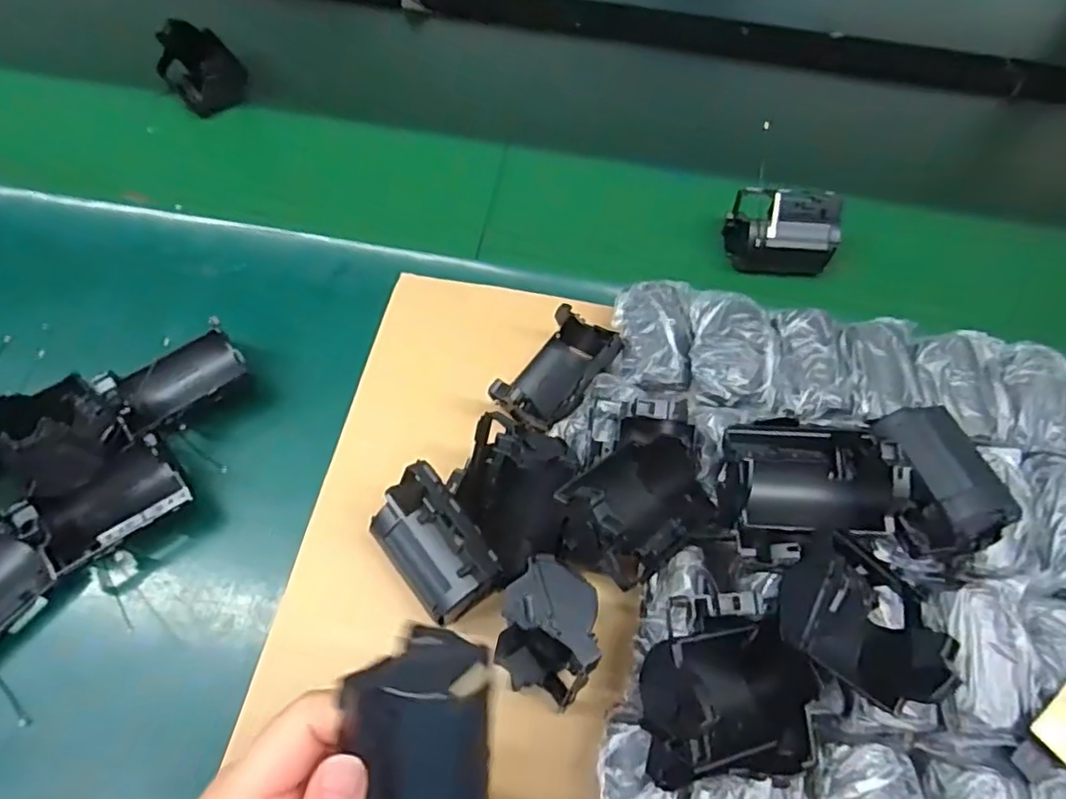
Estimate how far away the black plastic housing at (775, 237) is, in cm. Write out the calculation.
Opposite edges: (721, 231), (841, 231)
Physical size ≈ 8.2 cm
Apparent size = 841 − 721 = 120 px
Focal length ≈ 640 px
Depth = focal length × physical size ÷ apparent size = 640 × 8.2 ÷ 120 = 43.7 cm
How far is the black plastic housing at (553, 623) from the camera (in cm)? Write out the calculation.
Opposite edges: (558, 561), (559, 711)
Physical size ≈ 6.9 cm
Apparent size = √((559 − 558)² + (711 − 561)²) = 150 px
Depth = focal length × physical size ÷ apparent size = 640 × 6.9 ÷ 150 = 29.4 cm
